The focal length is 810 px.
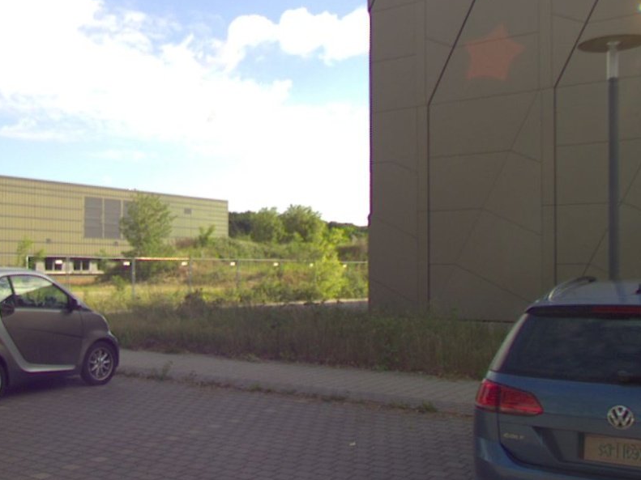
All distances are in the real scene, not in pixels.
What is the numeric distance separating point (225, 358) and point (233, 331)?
2.40 ft

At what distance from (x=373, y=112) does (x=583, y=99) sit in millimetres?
4633

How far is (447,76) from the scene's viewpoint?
19.5m

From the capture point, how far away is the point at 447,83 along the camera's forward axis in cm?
1954

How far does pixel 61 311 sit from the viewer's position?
31.7ft

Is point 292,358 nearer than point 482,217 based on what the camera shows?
Yes

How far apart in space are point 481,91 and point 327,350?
29.4 feet

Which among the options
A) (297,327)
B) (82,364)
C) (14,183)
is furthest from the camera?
(14,183)

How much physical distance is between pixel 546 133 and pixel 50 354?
12.5 meters

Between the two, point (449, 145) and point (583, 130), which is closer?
point (583, 130)

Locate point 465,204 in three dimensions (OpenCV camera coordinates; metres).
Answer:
(3.13, -0.78, 19.24)

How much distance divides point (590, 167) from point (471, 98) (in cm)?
297

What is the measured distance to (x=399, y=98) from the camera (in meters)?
20.1

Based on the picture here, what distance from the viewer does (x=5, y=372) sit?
8872 mm

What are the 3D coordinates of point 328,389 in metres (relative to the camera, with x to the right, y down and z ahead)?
(0.07, 1.77, 9.98)

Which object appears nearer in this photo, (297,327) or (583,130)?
(297,327)

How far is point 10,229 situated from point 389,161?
62384mm

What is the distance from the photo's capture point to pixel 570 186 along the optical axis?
18166 millimetres

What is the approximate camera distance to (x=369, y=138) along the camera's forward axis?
2016 cm

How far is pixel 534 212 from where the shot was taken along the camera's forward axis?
18467mm

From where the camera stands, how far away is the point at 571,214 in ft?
59.5

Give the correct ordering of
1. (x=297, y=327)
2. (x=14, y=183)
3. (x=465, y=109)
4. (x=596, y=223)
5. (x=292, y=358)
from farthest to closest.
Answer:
1. (x=14, y=183)
2. (x=465, y=109)
3. (x=596, y=223)
4. (x=297, y=327)
5. (x=292, y=358)

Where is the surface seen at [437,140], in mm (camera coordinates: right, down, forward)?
(2575, -2217, 19611)
